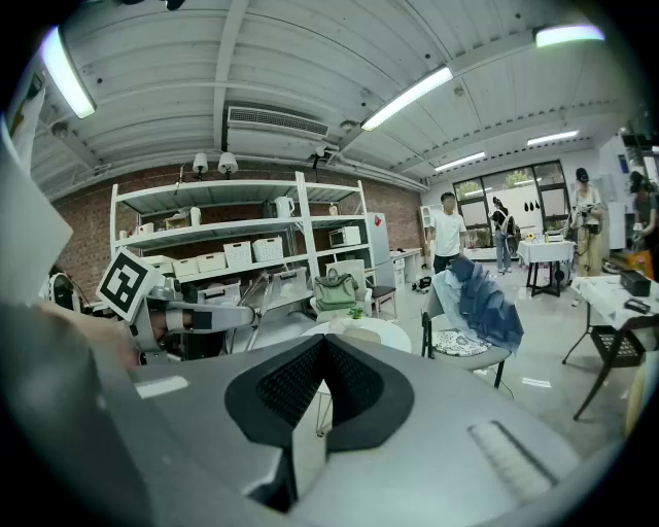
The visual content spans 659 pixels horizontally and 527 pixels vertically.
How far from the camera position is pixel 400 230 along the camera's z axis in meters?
3.76

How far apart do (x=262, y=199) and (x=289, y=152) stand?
840 millimetres

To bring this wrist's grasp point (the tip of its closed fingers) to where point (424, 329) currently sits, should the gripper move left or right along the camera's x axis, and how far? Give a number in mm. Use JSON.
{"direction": "right", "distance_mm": 567}

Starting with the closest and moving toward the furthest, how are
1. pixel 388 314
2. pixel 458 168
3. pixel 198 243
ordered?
pixel 198 243 < pixel 388 314 < pixel 458 168

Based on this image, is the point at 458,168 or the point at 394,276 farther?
the point at 458,168

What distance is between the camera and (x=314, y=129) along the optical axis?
165.4 centimetres

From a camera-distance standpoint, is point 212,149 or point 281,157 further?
point 281,157

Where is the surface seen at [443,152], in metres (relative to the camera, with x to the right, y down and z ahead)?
(2.403, -2.215, 2.407)

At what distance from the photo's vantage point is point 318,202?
2509 mm

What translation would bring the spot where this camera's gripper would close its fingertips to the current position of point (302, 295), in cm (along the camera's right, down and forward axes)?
(-26.2, 33.6, 150.7)

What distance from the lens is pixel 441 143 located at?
2.31m

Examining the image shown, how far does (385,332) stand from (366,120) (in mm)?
2139

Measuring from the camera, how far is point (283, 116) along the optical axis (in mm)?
1384

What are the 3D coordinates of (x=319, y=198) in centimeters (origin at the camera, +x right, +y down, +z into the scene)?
(-12.4, -96.8, 235.8)

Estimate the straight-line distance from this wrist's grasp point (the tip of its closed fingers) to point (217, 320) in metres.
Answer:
0.13

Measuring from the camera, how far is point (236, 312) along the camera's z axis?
16.8 centimetres

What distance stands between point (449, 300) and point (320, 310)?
43.46 inches

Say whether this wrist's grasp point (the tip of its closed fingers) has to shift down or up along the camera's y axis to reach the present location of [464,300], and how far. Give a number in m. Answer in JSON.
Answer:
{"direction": "down", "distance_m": 0.183}

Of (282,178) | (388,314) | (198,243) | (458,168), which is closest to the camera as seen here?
(198,243)

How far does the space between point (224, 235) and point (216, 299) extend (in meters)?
0.99

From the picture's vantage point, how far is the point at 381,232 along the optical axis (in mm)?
2423

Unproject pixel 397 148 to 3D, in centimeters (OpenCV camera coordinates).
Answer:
(144.1, -226.6, 263.0)

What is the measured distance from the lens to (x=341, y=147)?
2294 mm

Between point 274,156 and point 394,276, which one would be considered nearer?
point 274,156

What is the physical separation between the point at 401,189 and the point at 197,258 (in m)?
4.70

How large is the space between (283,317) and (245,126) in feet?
8.25

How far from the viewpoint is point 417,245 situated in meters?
4.20
